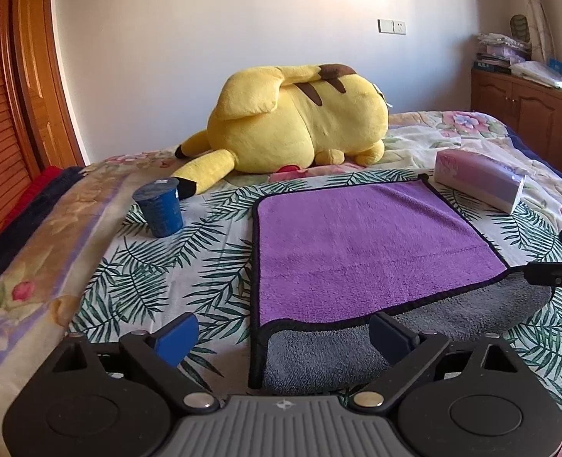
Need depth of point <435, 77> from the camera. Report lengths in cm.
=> around 140 cm
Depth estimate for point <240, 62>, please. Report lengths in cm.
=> around 134 cm
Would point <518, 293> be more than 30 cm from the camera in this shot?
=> no
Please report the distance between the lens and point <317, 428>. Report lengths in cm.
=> around 5 cm
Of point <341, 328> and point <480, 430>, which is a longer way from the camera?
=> point <341, 328>
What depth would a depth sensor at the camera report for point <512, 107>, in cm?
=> around 110 cm
